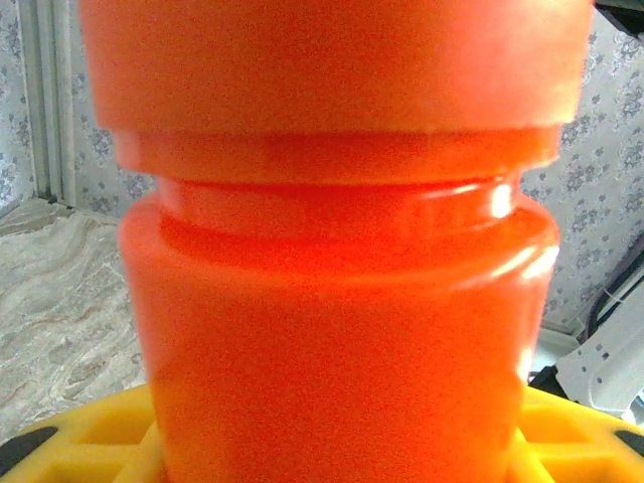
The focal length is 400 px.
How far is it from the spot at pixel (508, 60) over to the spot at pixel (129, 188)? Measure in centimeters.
73.4 centimeters

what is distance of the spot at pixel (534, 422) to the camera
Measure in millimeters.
70 millimeters

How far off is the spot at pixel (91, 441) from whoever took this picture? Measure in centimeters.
6.2 centimeters

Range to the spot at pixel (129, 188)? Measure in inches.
26.7 inches

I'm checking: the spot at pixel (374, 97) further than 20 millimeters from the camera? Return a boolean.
true

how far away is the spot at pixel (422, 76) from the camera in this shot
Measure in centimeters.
4.1 centimeters

